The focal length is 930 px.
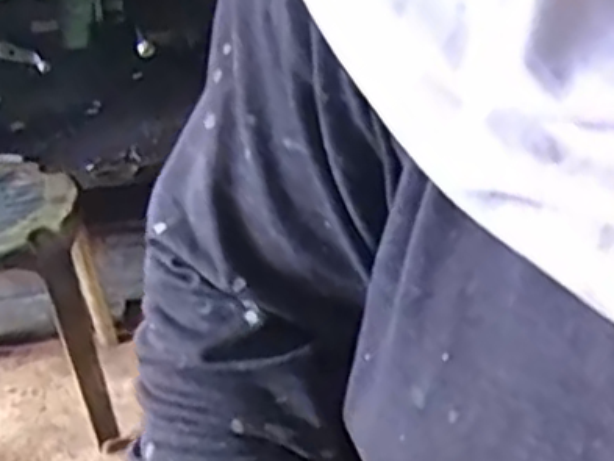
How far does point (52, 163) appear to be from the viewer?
1983 mm

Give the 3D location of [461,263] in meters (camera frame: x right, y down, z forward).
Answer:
(0.037, 0.008, 0.224)

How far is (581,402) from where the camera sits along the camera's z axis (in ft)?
0.660

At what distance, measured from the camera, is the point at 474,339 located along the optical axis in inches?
8.85

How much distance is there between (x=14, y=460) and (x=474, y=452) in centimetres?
154.5

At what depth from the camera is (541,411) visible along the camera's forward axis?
0.210m

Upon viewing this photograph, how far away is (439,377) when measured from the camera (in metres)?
0.232

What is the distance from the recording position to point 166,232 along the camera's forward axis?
1.228ft

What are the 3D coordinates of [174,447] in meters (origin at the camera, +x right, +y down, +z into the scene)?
(-0.050, 0.081, 0.351)

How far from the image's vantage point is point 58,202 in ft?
5.056

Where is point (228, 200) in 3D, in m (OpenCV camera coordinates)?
(-0.028, -0.011, 0.337)

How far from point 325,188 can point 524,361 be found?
104mm

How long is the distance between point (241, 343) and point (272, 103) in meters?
0.098

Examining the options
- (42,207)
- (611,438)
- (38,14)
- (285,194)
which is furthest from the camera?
(38,14)

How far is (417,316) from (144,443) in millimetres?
168

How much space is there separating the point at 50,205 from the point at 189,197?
1206mm

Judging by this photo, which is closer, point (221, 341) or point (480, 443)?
point (480, 443)

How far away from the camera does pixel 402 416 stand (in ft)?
0.804

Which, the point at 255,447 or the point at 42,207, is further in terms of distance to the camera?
the point at 42,207

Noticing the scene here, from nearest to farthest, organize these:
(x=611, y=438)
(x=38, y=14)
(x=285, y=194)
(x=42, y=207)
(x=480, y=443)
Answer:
(x=611, y=438) < (x=480, y=443) < (x=285, y=194) < (x=42, y=207) < (x=38, y=14)

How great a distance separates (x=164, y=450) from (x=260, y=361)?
0.164ft

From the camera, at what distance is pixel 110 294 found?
193.9 centimetres

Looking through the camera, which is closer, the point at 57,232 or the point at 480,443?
the point at 480,443
